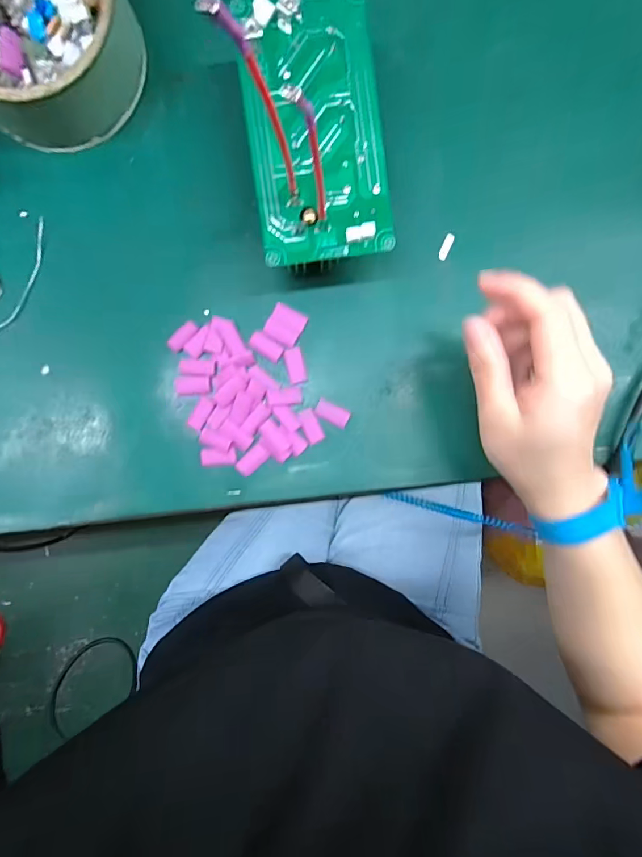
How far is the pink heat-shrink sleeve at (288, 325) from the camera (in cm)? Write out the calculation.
Edges: (294, 309), (275, 342)
Actual size ≈ 2.8 cm
Size in the image = √((294 − 275)² + (342 − 309)²) = 38 px
Focal length ≈ 450 px
Distance from the camera = focal length × actual size ÷ size in the image = 450 × 2.8 ÷ 38 = 33.2 cm
